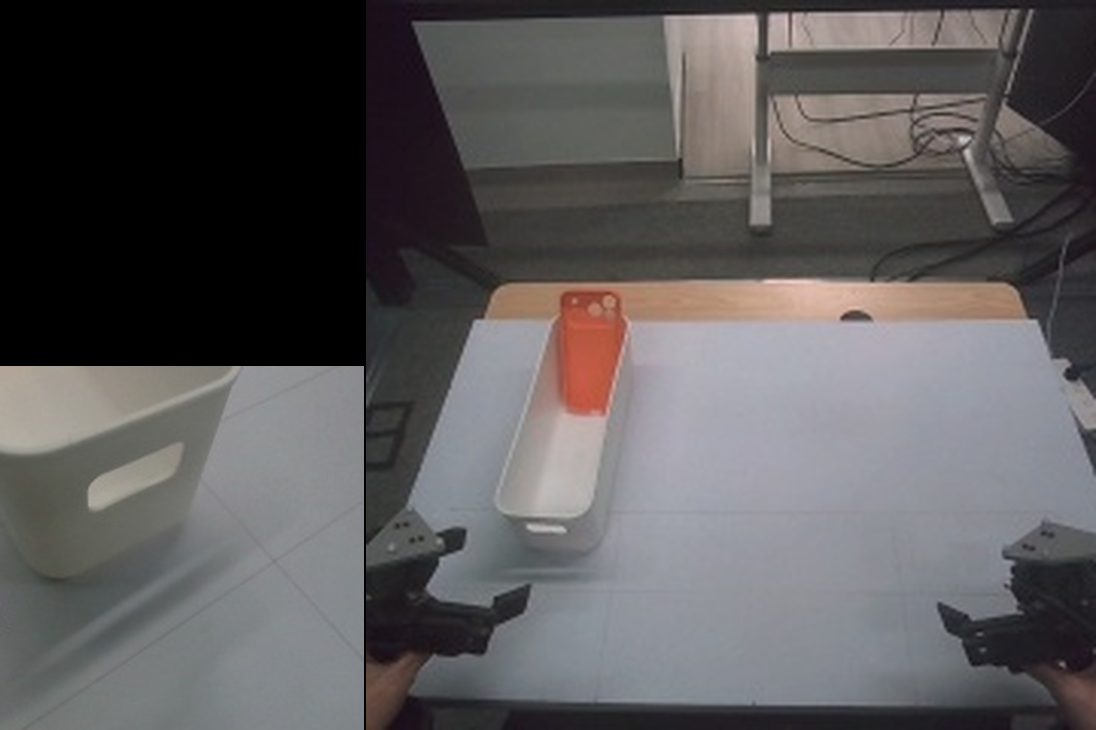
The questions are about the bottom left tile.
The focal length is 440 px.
(1) Compare the surface at (168, 395) with the surface at (235, 445): which one is closer to the camera? Tell me briefly.
Solution: Looks like the surface at (168, 395).
(2) Compare the surface at (176, 471) with the surface at (91, 433): which one is closer to the camera? Tell me briefly.
Solution: Looks like the surface at (91, 433).
(3) Say how far the surface at (235, 445) is from the surface at (268, 626). Tell me briefly.
Solution: Around 11.4 cm, point to point.
(4) For the log: distance between the surface at (91, 433) and the surface at (176, 471)? Tell me briefly.
Solution: About 5.4 cm.
(5) How far is the surface at (266, 721) from where the picture was taken? Tell me briefly.
Solution: About 18.3 cm.
(6) how far apart the surface at (328, 690) and the surface at (266, 721)
Tell me briefly.
Solution: The distance is about 3.3 cm.
(7) Distance of the surface at (328, 690) from the lens? Tell me briefly.
Solution: 19.3 cm, roughly.
